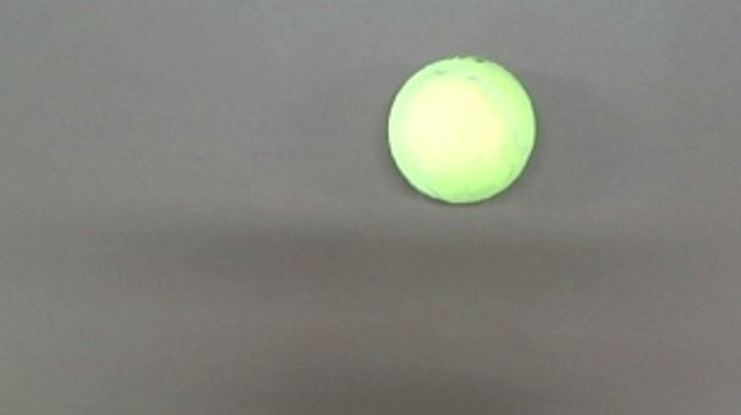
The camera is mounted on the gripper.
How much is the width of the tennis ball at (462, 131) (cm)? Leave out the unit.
6.6
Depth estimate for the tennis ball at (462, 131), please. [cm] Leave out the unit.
40.2
